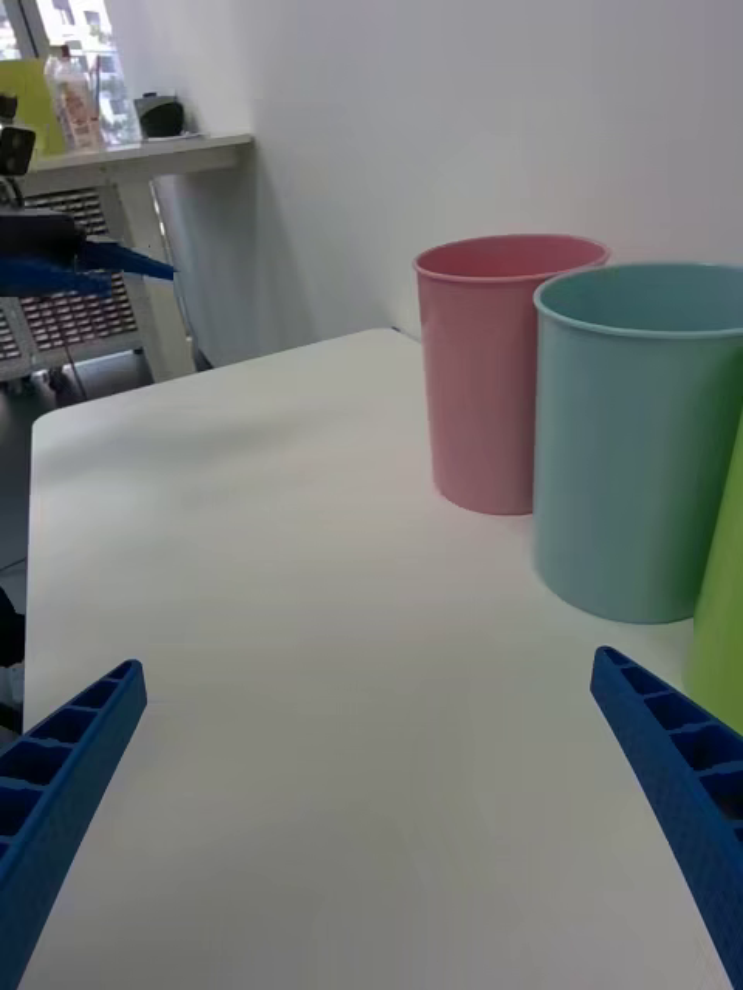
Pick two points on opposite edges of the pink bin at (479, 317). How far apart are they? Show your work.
True size: about 25.2 cm
Opposite edges: (441, 492), (518, 236)
Size in pixels = sqrt((518 - 441)^2 + (492 - 236)^2) = 267 px
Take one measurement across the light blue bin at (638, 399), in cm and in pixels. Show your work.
True size: about 26.0 cm
Opposite edges: (637, 622), (639, 265)
Size in pixels = sqrt((639 - 637)^2 + (622 - 265)^2) = 357 px
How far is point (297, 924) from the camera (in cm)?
29.2
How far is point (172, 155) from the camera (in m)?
1.36
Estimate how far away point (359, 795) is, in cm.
34.3
